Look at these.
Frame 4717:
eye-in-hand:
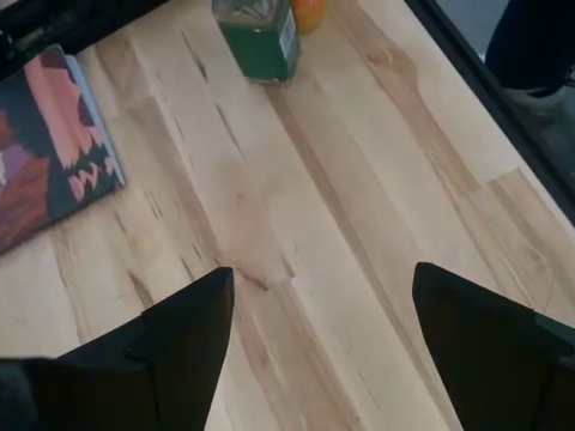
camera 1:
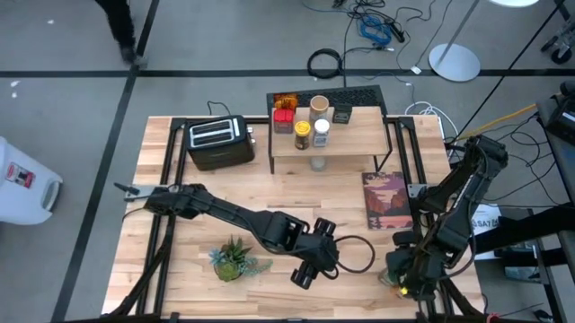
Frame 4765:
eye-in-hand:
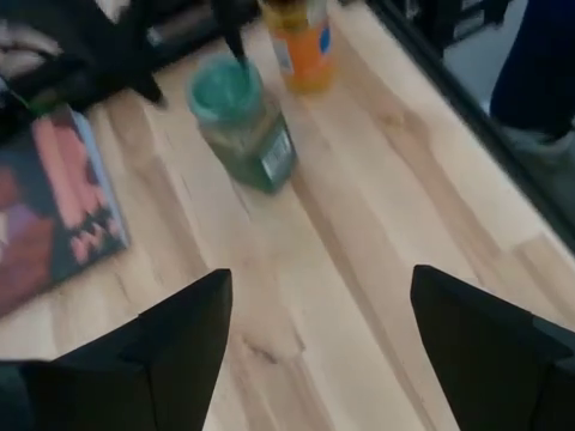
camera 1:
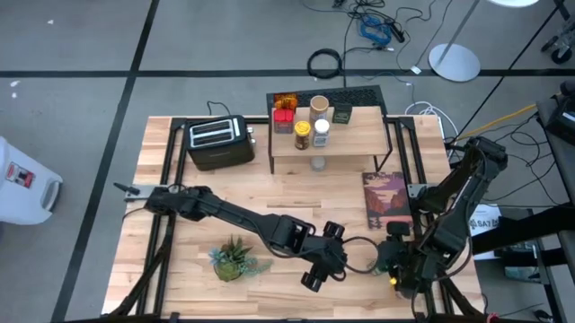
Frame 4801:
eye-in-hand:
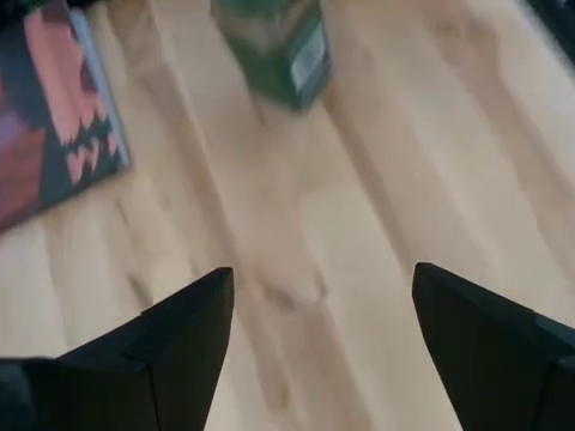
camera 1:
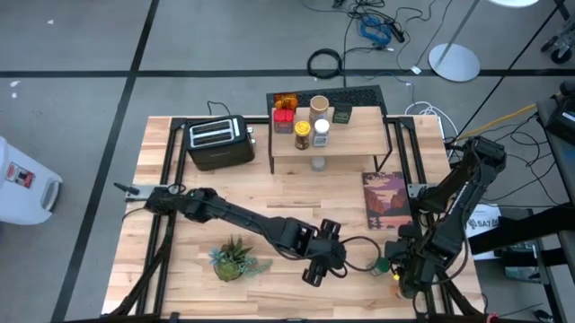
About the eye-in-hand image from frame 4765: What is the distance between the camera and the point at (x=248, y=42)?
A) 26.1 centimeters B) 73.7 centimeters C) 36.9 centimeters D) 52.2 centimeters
C
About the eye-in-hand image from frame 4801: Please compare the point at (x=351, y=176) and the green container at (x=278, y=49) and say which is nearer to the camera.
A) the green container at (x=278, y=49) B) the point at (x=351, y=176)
A
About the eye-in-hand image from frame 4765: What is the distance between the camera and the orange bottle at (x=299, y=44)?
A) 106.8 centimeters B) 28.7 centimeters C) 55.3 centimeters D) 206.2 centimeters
B
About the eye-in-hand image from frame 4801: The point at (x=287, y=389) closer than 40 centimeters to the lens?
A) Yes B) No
A
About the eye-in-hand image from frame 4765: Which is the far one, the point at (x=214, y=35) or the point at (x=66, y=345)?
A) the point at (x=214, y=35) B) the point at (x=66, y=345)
A
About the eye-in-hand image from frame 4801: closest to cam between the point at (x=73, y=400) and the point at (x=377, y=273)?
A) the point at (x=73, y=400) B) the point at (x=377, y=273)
A
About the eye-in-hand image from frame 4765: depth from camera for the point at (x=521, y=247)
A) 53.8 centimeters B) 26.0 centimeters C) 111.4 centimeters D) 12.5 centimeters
B
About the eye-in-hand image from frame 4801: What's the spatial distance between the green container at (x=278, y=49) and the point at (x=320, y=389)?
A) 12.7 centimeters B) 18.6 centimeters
B
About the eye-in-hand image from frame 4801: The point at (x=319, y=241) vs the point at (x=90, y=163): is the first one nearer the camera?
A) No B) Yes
B
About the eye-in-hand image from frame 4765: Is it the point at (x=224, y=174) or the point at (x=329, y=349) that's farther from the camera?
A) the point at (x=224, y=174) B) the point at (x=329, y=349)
A
